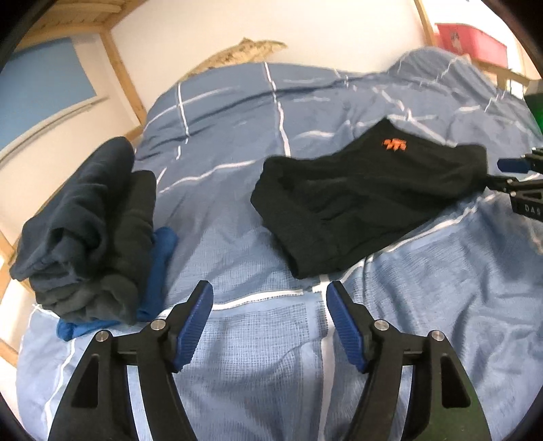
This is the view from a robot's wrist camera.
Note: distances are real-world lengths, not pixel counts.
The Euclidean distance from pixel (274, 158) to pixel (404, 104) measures 43.5 cm.
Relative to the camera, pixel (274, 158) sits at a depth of 22.5 cm.
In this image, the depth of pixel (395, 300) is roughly 13.2 cm.
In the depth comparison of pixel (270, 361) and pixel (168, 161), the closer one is pixel (270, 361).
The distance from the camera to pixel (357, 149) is 28.2 cm.
